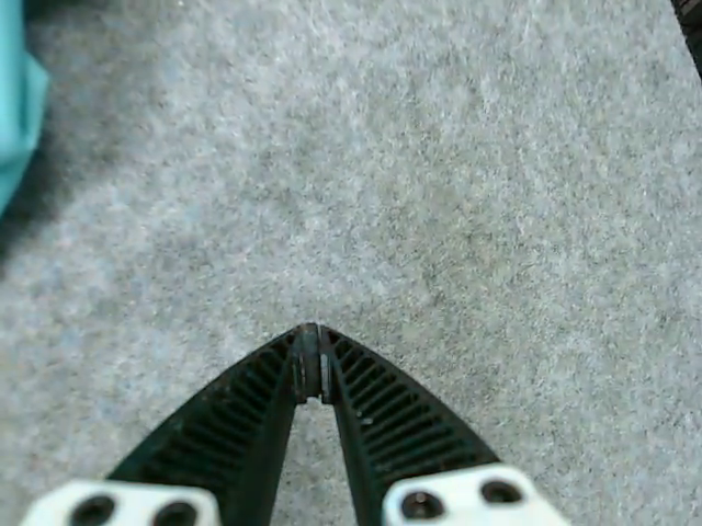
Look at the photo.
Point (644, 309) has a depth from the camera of 202 millimeters.
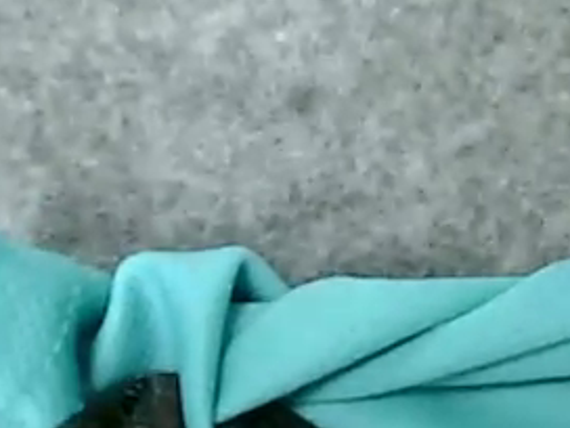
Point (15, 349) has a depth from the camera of 115 millimeters.
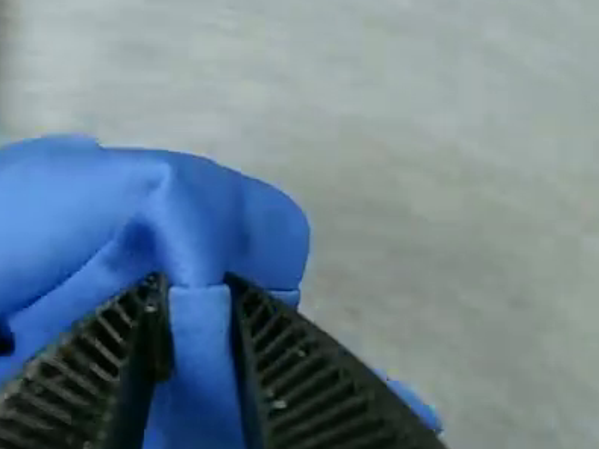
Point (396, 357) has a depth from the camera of 372 millimeters.
